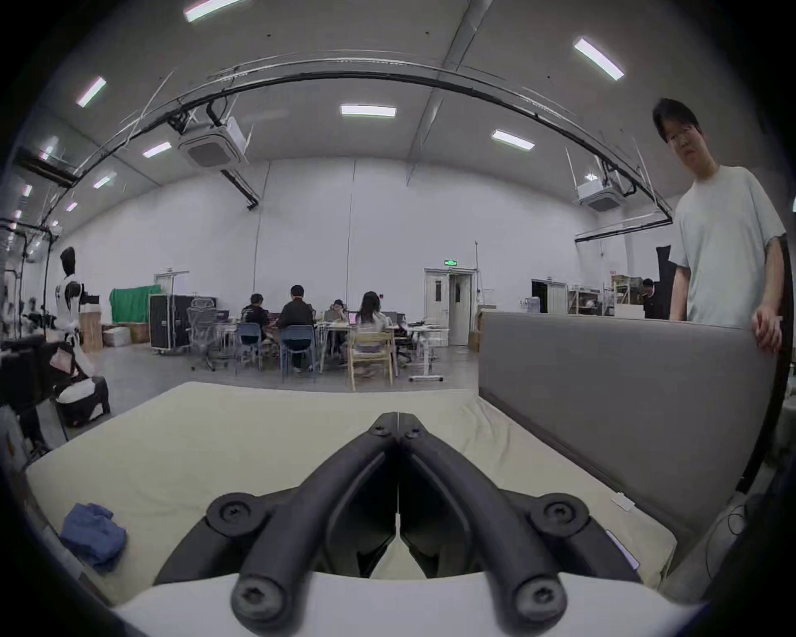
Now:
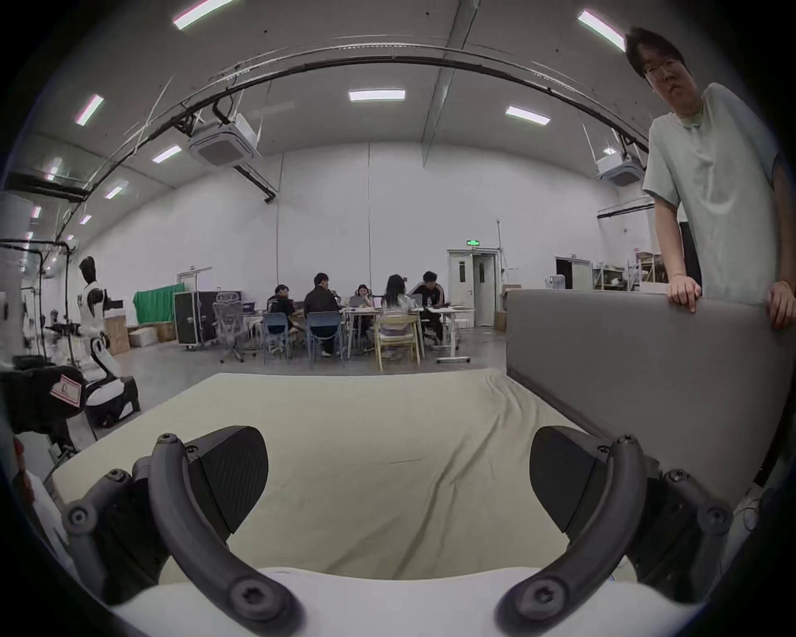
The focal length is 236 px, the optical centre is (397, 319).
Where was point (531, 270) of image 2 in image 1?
[507, 292]
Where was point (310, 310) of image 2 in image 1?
[286, 322]
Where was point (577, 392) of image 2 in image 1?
[548, 413]
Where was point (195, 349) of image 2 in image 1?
[167, 354]
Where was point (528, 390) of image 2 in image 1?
[499, 411]
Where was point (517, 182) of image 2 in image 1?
[497, 205]
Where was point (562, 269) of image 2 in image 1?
[537, 291]
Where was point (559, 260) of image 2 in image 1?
[534, 282]
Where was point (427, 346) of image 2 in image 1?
[400, 363]
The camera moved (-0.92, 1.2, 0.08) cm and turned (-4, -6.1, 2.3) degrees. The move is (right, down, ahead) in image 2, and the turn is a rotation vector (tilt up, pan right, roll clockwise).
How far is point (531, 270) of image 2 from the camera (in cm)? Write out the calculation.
Same point in image 1: (507, 292)
Lens distortion: too large to triangulate
Depth by eye ≈ 633.7 cm
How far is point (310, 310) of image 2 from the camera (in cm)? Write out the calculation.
Same point in image 1: (286, 322)
Lens distortion: too large to triangulate
Depth by eye ≈ 301.3 cm
